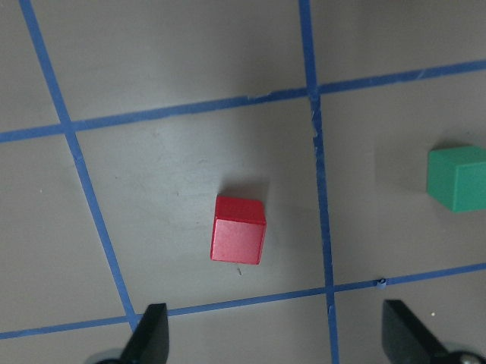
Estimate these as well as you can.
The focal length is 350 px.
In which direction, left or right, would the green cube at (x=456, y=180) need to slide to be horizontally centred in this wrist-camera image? left
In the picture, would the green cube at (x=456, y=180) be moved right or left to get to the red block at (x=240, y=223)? left
